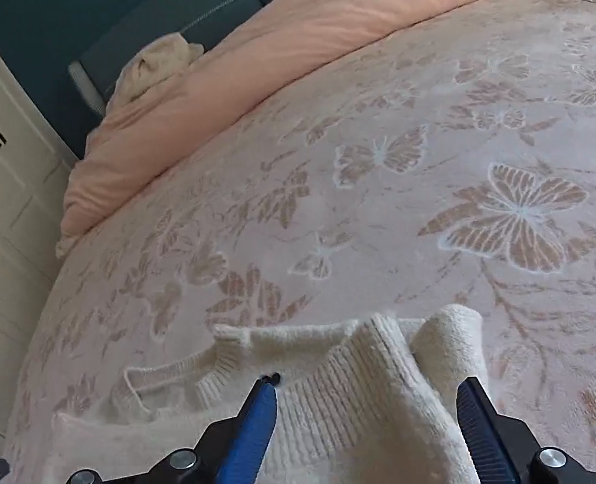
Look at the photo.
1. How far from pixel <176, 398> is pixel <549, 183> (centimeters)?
~38.4cm
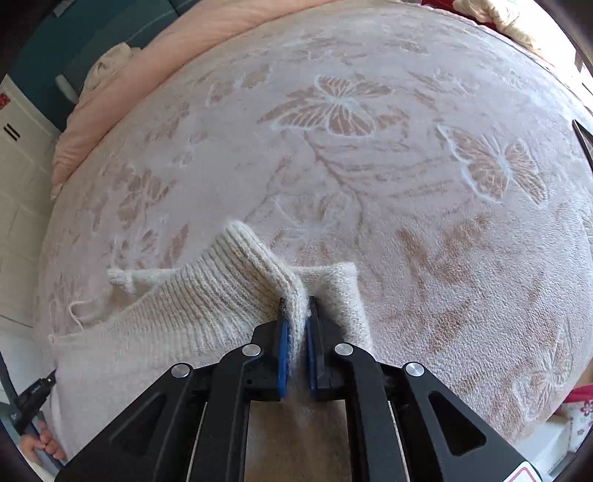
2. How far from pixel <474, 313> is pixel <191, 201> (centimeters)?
~24.0cm
